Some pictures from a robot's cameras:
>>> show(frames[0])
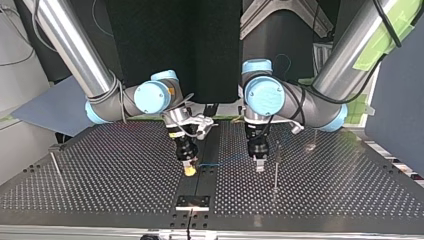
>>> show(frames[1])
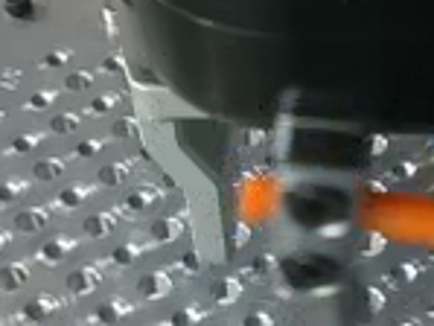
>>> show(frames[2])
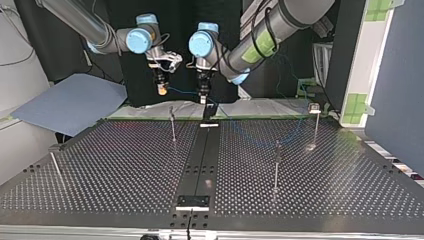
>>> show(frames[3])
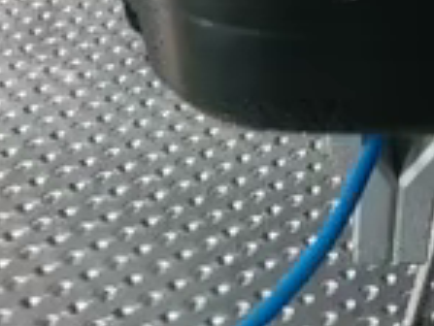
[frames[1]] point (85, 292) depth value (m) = 0.251
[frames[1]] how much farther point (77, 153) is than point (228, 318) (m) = 0.045
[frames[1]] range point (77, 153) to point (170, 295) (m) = 0.063
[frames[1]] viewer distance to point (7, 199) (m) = 0.275
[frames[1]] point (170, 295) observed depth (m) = 0.248
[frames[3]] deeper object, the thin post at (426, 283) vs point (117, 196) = point (117, 196)
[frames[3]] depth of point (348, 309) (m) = 0.402
